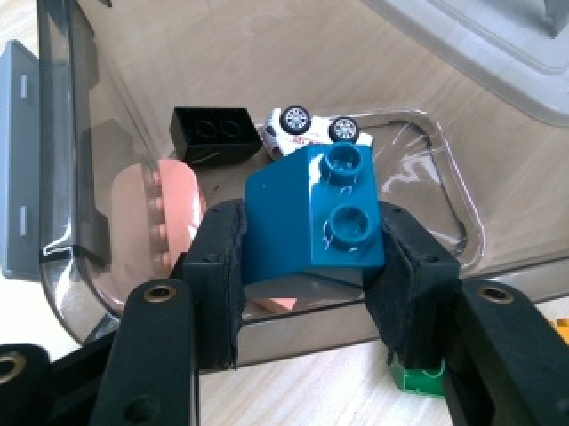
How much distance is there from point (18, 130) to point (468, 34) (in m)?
0.319

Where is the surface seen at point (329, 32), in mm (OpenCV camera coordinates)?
(35, -143, 306)

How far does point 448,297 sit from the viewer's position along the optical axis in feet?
0.235

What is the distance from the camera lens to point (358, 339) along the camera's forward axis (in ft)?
0.298

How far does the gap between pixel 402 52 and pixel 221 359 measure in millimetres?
299

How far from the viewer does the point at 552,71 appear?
30.4cm

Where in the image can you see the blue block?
[312, 213]

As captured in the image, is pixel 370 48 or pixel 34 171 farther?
pixel 370 48

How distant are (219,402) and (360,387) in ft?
0.255

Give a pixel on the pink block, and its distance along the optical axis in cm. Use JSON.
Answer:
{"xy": [153, 213], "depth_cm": 19.2}

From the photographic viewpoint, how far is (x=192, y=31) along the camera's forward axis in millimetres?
291

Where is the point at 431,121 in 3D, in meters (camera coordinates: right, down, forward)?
(0.107, -0.067, 0.286)

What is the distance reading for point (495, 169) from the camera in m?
0.278

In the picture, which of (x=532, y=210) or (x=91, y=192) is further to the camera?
(x=532, y=210)

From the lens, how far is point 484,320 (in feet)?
0.201

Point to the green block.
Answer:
[415,377]

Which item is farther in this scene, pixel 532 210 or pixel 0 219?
pixel 532 210

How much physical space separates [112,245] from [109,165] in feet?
0.129

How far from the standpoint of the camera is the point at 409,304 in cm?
7.1

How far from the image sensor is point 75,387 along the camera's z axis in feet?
0.198
